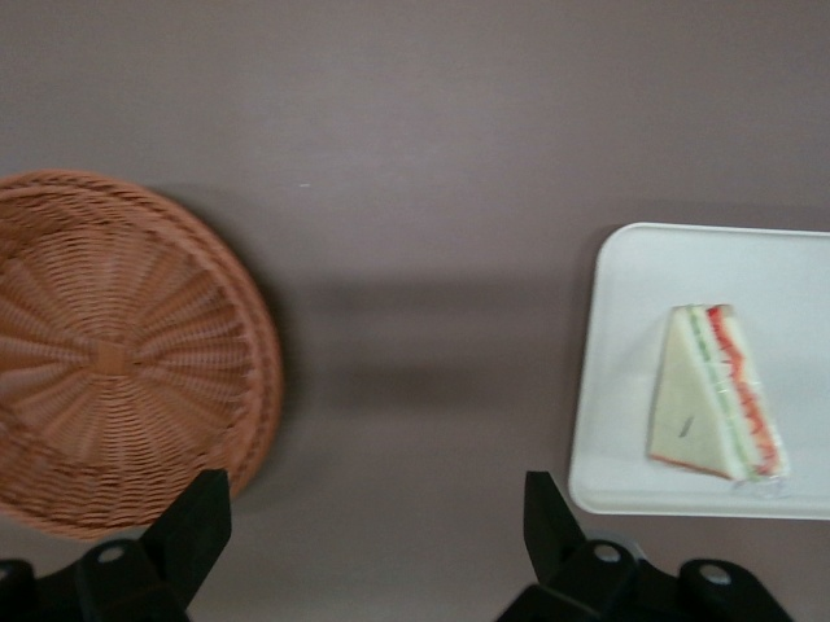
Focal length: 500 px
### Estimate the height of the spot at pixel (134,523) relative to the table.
46 millimeters

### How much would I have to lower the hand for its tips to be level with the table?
269 millimeters

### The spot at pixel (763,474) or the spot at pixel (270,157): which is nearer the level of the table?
the spot at pixel (270,157)

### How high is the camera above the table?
417 millimeters

